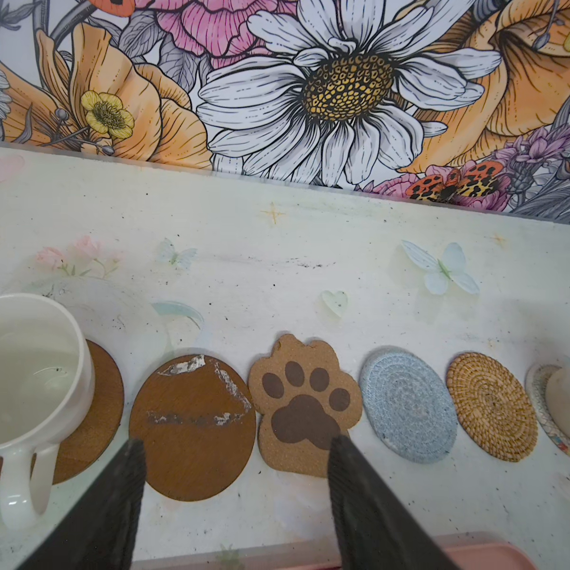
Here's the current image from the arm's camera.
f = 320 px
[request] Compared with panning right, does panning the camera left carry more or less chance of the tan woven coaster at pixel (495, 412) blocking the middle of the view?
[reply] less
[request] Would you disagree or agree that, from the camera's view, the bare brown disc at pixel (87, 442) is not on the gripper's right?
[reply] agree
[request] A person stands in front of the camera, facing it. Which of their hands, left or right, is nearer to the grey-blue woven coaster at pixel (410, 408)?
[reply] left
